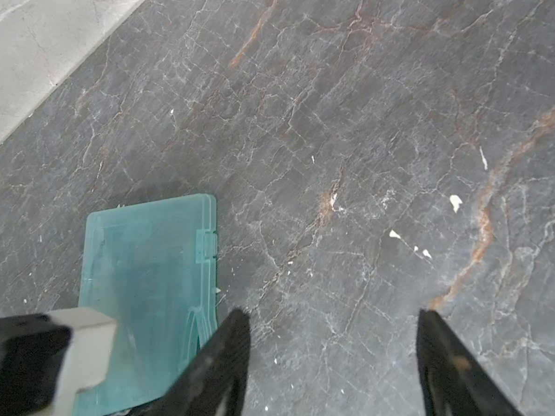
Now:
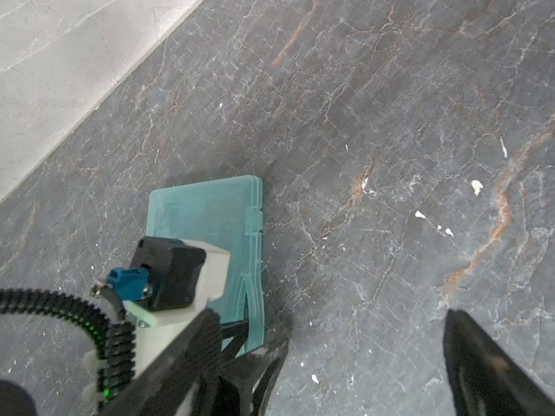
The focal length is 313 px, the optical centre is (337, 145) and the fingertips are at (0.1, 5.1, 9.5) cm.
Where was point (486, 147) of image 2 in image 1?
[465, 158]
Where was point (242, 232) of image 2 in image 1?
[193, 259]
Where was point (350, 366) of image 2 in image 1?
[320, 409]
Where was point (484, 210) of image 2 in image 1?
[464, 228]
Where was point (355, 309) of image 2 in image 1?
[325, 343]
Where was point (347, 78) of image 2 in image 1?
[312, 81]
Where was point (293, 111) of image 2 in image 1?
[252, 118]
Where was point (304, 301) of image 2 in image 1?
[268, 335]
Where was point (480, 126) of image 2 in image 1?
[458, 135]
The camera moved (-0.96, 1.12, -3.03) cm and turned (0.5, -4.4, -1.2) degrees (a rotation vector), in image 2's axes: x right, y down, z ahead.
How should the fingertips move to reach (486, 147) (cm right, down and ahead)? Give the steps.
In image 1: (465, 158)
Lens distortion: small
With the camera's turn undone = (465, 158) rotated by (-0.5, 4.4, 1.2) degrees = (494, 164)
Shift in y = 164 - 147 = 17 px
Pixels from centre = 164 - 145 = 19 px
Depth = (focal length × move down - pixels from centre × move ahead) / shift = (313 × 1.12 - 19 × (-3.03)) / 17 = (350.56 - (-57.57)) / 17 = 408.13 / 17 = 24.0 cm
Right of the camera = (x - centre x) × depth / focal length = (486 - 337) × 24.0 / 313 = 11.4 cm
Down from the camera = (y - centre y) × depth / focal length = (147 - 145) × 24.0 / 313 = 0.2 cm
Offset = (right, down, depth) - fingertips = (11.4, 0.2, 24.0) - (0.1, 5.1, 9.5) = (11.3, -4.9, 14.5) cm
Is that point where the fingertips would close? no
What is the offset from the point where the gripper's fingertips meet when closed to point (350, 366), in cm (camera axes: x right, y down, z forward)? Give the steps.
In image 1: (320, 409)
Lens distortion: small
With the camera's turn undone = (320, 409) rotated by (-0.5, 4.4, 1.2) degrees = (338, 413)
Shift in y = 413 - 366 = 47 px
Pixels from centre = 413 - 145 = 268 px
Depth = (focal length × move down - pixels from centre × move ahead) / shift = (313 × 1.12 - 268 × (-3.03)) / 47 = (350.56 - (-812.04)) / 47 = 1162.6 / 47 = 24.7 cm
Right of the camera ≈ 1.0 cm
Down from the camera ≈ 16.3 cm
Offset = (right, down, depth) - fingertips = (1.0, 16.3, 24.7) - (0.1, 5.1, 9.5) = (0.9, 11.2, 15.2) cm
Is that point where the fingertips would close? no
